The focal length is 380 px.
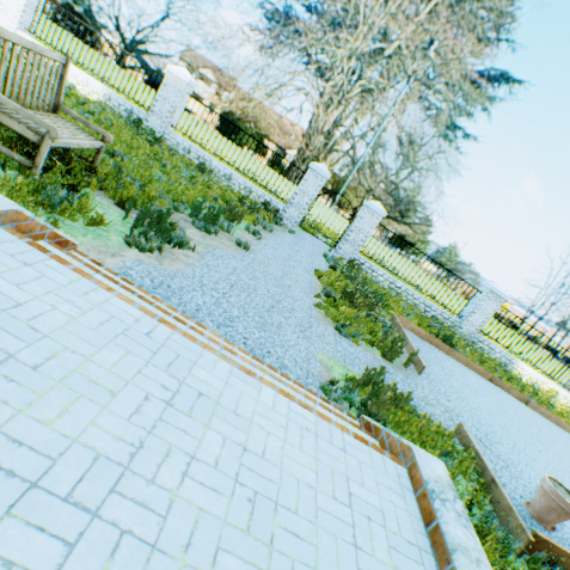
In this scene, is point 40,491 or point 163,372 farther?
point 163,372

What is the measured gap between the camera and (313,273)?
9.78 meters

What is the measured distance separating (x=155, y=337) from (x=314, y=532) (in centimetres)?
141

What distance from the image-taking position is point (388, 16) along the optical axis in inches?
2205

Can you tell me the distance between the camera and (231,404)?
2.24 meters

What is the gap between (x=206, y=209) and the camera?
899 centimetres

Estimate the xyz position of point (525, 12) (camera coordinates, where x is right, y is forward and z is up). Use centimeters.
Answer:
(3229, 5164, 3650)

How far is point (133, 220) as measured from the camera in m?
5.73

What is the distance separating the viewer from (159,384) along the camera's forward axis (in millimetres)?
2044

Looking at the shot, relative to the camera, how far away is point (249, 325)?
4.70 metres

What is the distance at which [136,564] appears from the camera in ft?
4.05

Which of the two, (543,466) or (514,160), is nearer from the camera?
(543,466)

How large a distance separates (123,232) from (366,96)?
6557cm

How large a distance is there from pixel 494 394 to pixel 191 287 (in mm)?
7609

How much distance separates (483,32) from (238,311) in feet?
222

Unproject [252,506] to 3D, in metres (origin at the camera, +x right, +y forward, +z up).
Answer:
(-0.14, 1.69, -0.99)

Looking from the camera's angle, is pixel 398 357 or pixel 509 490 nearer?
pixel 509 490

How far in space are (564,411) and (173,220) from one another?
12.6 m

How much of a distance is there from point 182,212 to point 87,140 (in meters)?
2.09

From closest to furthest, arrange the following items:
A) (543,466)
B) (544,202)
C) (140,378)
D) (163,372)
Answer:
(140,378) < (163,372) < (543,466) < (544,202)

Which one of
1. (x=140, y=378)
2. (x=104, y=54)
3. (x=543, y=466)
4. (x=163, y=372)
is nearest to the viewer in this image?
(x=140, y=378)

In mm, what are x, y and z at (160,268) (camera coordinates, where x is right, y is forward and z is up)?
(-1536, 4791, 199)

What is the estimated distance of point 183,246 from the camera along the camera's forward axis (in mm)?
5715
